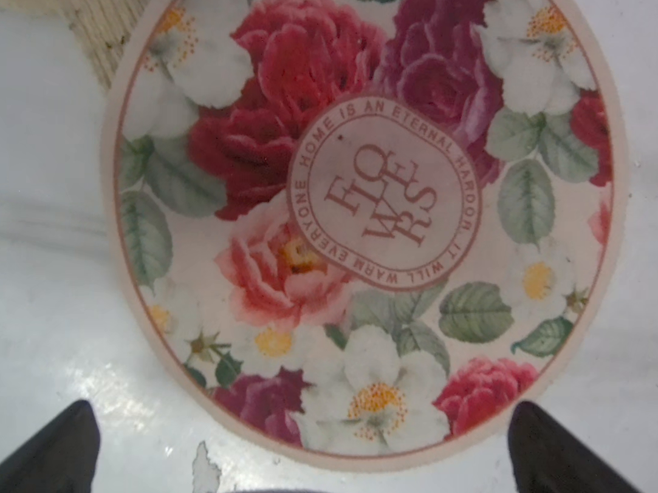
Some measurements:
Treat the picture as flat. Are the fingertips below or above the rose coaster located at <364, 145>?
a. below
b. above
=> a. below
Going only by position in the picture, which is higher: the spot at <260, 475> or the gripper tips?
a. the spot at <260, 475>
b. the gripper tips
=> b. the gripper tips
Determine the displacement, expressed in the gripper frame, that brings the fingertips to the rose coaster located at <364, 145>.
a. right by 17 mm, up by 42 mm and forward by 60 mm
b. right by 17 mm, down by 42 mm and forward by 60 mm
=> a. right by 17 mm, up by 42 mm and forward by 60 mm
